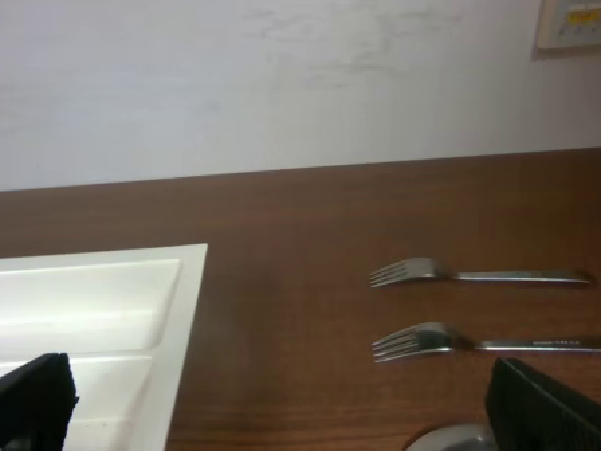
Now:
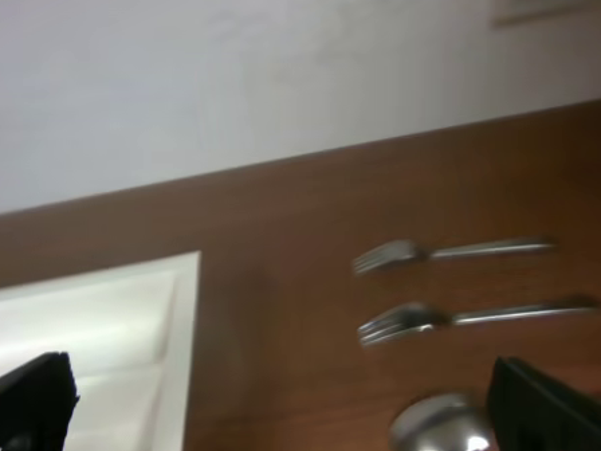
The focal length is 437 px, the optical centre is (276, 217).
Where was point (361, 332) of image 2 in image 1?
[374, 347]
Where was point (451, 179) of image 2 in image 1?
[479, 205]
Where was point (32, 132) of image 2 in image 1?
[53, 110]
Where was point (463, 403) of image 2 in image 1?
[484, 437]
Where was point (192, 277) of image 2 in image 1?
[198, 269]
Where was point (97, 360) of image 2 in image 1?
[84, 344]
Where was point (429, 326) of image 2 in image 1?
[450, 350]
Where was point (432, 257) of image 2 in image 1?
[456, 279]
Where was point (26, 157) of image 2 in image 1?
[43, 135]
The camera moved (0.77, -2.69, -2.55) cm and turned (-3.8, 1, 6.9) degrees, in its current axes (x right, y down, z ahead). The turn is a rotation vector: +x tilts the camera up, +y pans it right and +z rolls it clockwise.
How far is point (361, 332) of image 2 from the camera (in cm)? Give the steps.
Same point in image 1: (374, 347)
Lens distortion: small
Corrected for the turn = (374, 347) rotated by (3.8, -1, -6.9) degrees = (377, 304)
Shift in y = 304 − 332 = -28 px
Pixels from centre = 304 − 217 = 87 px
Depth = (focal length × move down − pixels from centre × move ahead) / shift = (437 × (-2.69) − 87 × (-2.55)) / (-28) = (-1175.53 − (-221.85)) / (-28) = -953.68 / (-28) = 34.1 cm
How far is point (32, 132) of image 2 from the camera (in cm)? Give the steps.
Same point in image 1: (53, 110)
Lens distortion: small
Corrected for the turn = (53, 110) rotated by (3.8, -1, -6.9) degrees = (26, 107)
Shift in y = 107 − 132 = -25 px
Pixels from centre = 107 − 217 = -110 px
Depth = (focal length × move down − pixels from centre × move ahead) / shift = (437 × (-2.69) − (-110) × (-2.55)) / (-25) = (-1175.53 − 280.5) / (-25) = -1456.03 / (-25) = 58.2 cm
